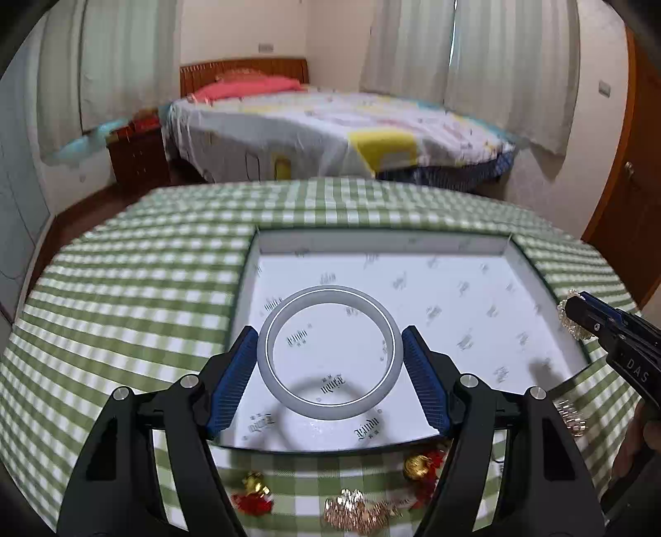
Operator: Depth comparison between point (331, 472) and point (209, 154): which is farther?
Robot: Point (209, 154).
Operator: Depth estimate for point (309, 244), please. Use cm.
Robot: ~27.3 centimetres.
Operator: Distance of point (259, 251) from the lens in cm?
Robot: ~27.1 centimetres.
